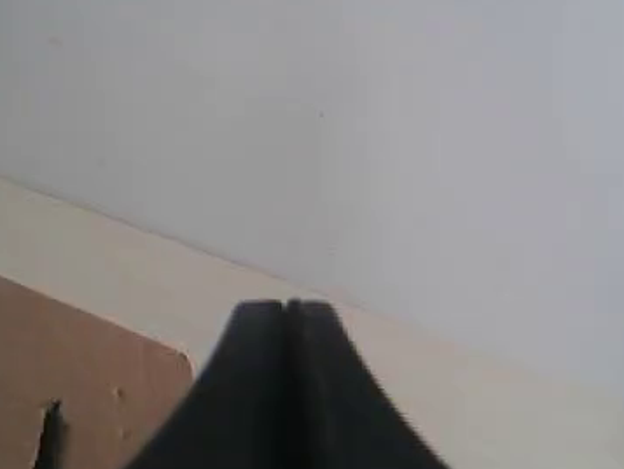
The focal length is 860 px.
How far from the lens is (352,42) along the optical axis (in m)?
0.69

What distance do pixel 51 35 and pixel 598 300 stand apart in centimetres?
65.1

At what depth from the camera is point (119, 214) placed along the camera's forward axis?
0.73 meters

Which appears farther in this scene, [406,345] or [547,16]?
[406,345]

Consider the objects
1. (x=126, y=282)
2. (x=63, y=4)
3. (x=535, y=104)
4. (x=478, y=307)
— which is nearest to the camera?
(x=63, y=4)

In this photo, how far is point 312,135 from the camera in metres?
0.74

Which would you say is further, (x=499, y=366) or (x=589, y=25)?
(x=499, y=366)

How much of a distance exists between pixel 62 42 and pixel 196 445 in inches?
23.44

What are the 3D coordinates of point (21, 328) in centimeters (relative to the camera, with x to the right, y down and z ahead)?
(-12.0, 3.8, 35.9)

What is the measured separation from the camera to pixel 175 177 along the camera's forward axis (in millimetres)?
725

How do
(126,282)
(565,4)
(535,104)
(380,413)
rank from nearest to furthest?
(380,413) < (126,282) < (565,4) < (535,104)

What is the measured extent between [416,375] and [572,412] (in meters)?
0.26

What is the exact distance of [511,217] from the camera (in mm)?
861

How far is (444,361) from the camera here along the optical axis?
0.90m

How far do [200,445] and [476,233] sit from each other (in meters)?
0.80

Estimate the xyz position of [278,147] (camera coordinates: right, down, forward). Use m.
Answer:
(-0.029, -0.074, 0.736)

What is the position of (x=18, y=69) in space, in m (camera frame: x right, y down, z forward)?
(-0.221, -0.124, 0.631)

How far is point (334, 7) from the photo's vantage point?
0.67m

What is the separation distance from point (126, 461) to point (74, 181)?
16.11 inches

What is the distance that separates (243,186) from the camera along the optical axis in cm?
75.0

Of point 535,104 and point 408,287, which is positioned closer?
point 535,104

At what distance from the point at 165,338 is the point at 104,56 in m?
0.22

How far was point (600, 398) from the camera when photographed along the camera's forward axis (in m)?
1.09
